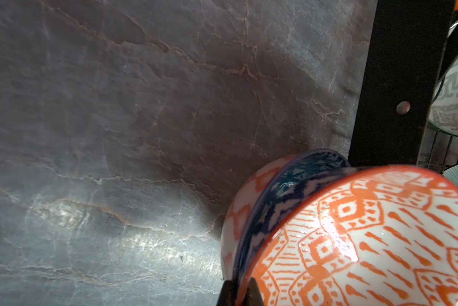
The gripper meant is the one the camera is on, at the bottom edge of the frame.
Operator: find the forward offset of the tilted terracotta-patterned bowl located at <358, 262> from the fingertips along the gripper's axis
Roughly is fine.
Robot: It's 4 cm.
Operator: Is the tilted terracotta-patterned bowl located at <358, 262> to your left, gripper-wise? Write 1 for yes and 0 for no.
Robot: 0
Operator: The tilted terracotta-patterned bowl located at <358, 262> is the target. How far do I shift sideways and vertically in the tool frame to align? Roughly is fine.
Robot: Move the gripper 9 cm right and 3 cm down.
